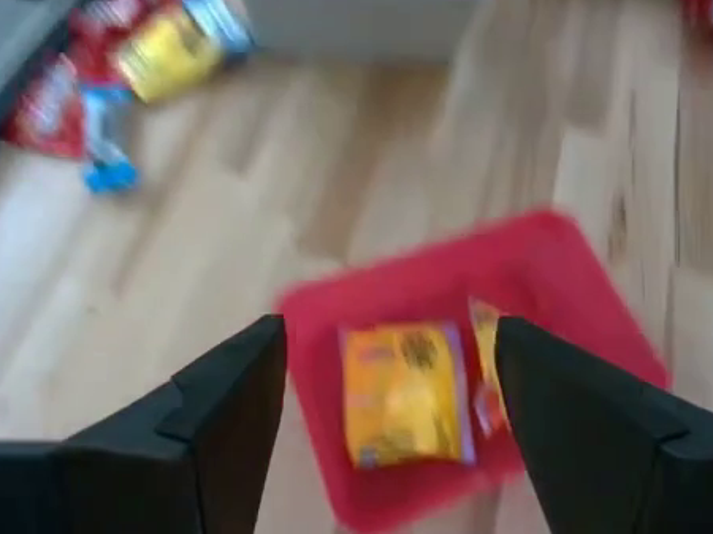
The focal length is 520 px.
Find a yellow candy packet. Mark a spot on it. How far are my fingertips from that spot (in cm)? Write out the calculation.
Where the fingertips would meet: at (397, 343), depth ≈ 11.0 cm
Yellow candy packet: at (404, 373), depth ≈ 31.4 cm
Ahead = object depth − fingertip depth = 31.4 − 11.0 = 20.4 cm
Right of the fingertips ≈ 2.3 cm
Down from the fingertips ≈ 5.4 cm
Straight-line distance = √(ahead² + right² + down²) = √(20.4² + 2.3² + 5.4²) = 21.2 cm
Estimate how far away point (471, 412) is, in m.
0.31
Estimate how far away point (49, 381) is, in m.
0.32
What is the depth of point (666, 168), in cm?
40.2
